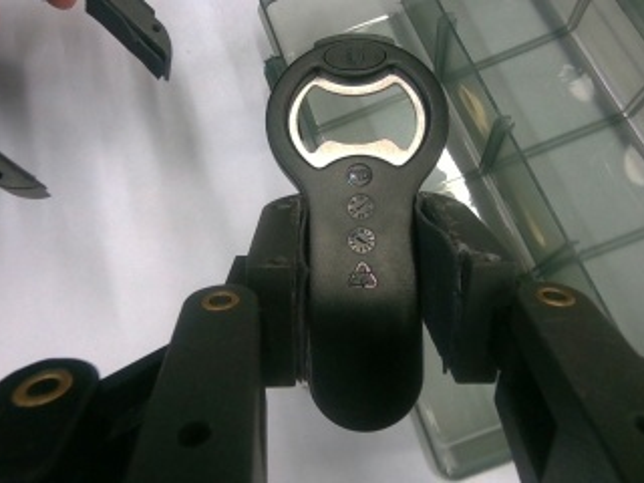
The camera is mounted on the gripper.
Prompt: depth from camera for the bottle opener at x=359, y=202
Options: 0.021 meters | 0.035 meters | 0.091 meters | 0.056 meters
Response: 0.091 meters

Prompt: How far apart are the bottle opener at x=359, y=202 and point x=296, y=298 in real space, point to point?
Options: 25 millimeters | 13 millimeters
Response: 25 millimeters

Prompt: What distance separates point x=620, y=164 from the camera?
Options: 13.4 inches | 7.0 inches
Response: 7.0 inches

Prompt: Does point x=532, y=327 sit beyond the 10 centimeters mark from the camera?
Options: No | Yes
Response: No

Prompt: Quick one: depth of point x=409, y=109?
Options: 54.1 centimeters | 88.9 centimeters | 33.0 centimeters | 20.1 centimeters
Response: 20.1 centimeters

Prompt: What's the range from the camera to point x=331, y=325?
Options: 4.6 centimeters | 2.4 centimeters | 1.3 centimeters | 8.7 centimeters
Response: 8.7 centimeters

